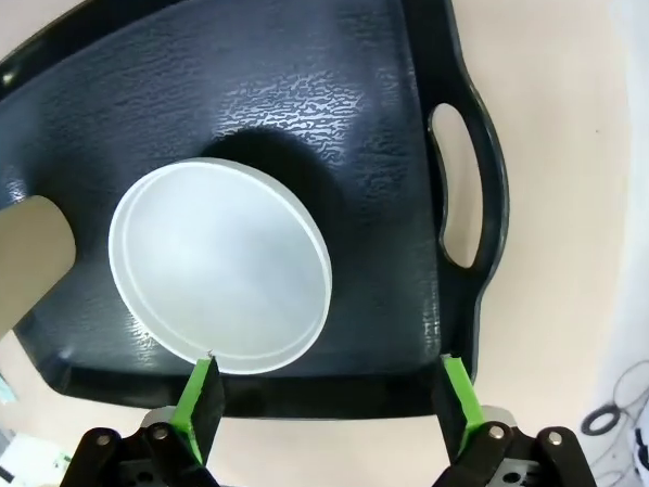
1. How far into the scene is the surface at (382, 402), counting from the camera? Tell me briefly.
It's about 24 centimetres away.
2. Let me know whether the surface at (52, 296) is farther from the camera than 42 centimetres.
Nope
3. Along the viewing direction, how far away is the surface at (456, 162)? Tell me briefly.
It's about 19 centimetres away.
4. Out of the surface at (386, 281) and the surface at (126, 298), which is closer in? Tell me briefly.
That's the surface at (126, 298).
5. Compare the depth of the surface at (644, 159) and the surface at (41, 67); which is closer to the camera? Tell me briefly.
The surface at (41, 67) is nearer the lens.
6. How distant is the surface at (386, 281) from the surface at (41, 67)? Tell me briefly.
About 26 centimetres apart.
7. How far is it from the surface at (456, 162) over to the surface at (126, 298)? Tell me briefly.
~19 centimetres
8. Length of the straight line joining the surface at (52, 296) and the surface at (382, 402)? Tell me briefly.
Approximately 28 centimetres.
